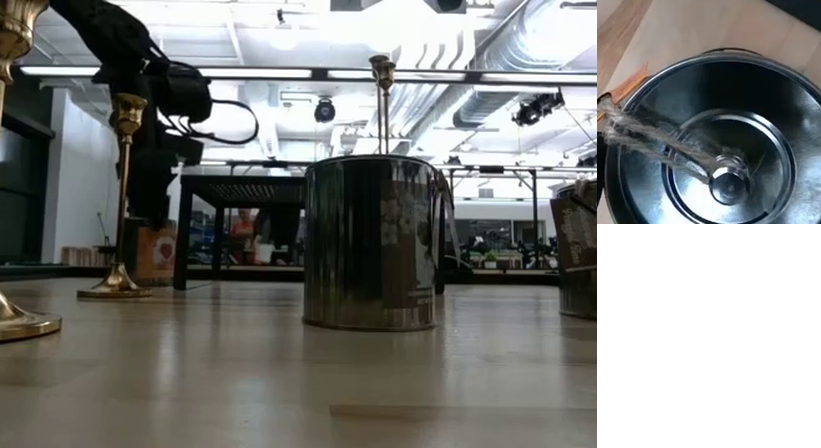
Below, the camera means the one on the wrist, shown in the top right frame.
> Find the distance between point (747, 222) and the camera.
That's 10.2 cm.
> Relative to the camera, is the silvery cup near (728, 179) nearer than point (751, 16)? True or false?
True.
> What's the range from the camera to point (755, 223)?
About 10.2 cm.
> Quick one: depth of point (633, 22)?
I'd say 18.1 cm.
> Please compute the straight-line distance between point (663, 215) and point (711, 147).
My estimate is 2.6 cm.
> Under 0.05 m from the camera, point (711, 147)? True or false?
False.
